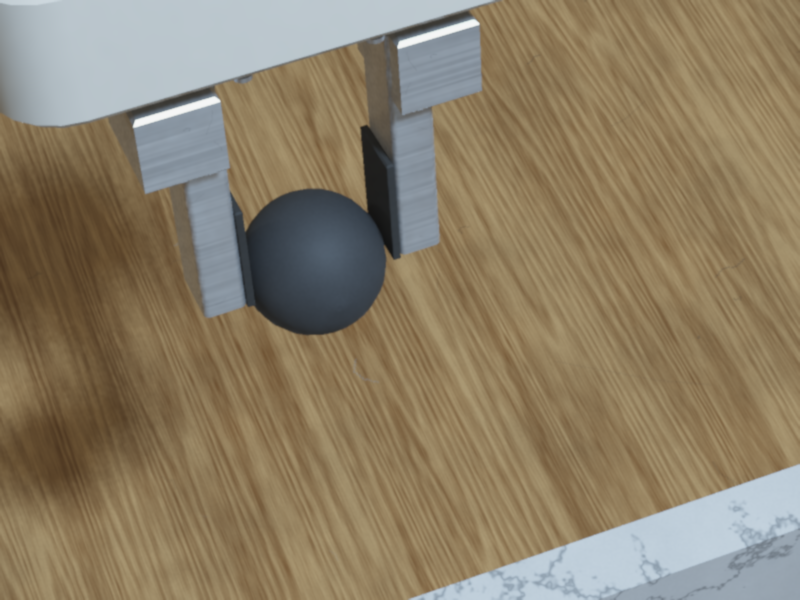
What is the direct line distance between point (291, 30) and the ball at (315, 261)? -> 8.1 cm.
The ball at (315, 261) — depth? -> 57.8 cm.
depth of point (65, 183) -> 96.0 cm.
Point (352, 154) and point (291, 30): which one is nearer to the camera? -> Point (291, 30).
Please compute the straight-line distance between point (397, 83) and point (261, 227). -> 6.1 cm.
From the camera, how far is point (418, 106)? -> 55.6 cm.
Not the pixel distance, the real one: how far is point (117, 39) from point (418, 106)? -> 9.0 cm.
